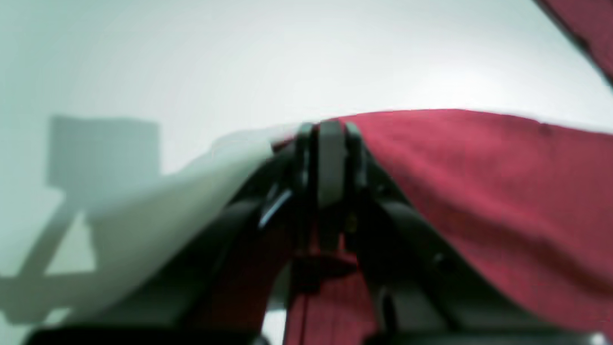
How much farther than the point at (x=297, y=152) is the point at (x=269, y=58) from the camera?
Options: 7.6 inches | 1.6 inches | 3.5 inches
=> 3.5 inches
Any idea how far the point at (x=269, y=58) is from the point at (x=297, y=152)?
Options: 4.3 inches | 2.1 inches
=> 4.3 inches
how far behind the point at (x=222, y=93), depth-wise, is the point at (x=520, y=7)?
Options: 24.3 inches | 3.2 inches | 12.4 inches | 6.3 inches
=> 3.2 inches
